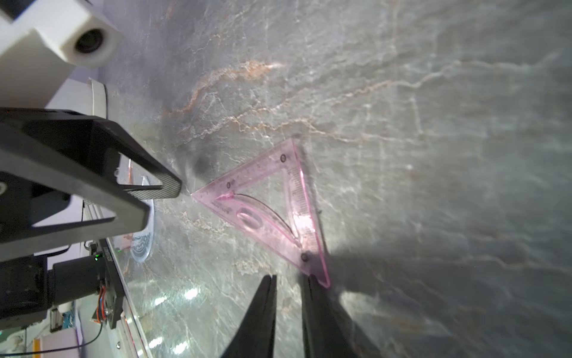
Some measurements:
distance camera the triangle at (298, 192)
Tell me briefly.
Estimated at 10.5 cm.
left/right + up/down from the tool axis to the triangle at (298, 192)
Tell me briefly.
Move 0.5 cm right and 3.3 cm up.
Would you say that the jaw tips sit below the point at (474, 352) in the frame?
No.
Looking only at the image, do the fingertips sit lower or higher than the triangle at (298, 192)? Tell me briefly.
In the image, the fingertips appear lower than the triangle at (298, 192).
